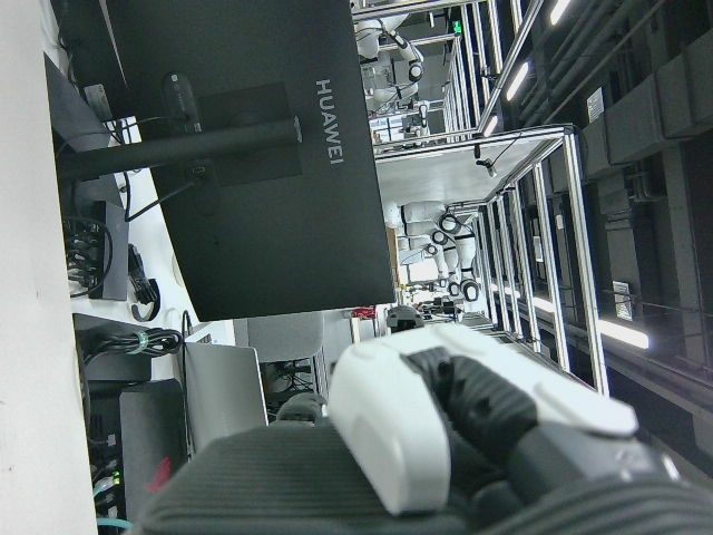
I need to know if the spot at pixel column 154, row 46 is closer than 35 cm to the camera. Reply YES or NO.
NO
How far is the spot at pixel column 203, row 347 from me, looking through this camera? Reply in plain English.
The camera is 90.0 cm from the spot at pixel column 203, row 347.
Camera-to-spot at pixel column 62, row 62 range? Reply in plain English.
Maybe 71.5 cm.
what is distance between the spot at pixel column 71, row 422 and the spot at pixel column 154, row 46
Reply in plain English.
48.7 cm
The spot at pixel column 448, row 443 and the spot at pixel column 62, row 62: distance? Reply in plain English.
Best guess: 82.2 cm.
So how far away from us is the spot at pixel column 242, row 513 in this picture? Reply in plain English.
Its depth is about 8.8 cm.
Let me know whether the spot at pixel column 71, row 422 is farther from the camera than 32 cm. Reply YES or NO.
YES
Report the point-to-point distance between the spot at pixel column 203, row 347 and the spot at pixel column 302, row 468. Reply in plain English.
Close to 84.8 cm.
